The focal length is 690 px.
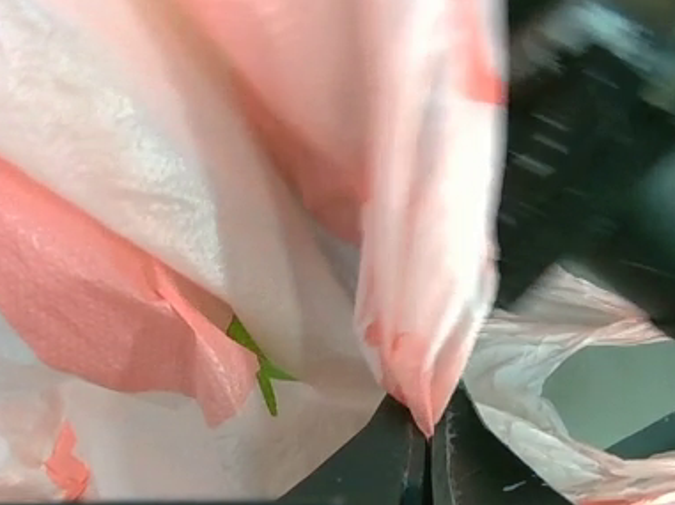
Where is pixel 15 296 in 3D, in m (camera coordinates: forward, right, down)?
(0.197, -0.086, 0.012)

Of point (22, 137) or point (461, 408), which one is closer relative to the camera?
point (461, 408)

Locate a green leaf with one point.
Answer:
[261, 371]

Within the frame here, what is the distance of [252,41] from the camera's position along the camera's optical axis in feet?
0.544

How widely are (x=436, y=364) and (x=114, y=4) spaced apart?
0.120 meters

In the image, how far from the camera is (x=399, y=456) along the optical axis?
0.093 meters

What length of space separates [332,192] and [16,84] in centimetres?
7.6

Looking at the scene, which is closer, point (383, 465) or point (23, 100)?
point (383, 465)

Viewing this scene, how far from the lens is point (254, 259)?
0.176 meters

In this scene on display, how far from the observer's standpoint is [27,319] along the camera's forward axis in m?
0.199

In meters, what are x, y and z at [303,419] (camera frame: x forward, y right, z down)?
(0.193, -0.009, 0.046)

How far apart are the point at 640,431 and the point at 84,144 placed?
0.953 ft

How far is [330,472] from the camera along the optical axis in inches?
3.49

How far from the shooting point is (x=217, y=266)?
0.578 ft

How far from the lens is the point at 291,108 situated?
0.540ft

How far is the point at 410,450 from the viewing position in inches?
3.76

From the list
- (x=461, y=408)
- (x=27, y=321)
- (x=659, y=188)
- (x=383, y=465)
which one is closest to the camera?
(x=383, y=465)

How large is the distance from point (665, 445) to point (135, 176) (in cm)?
30.3
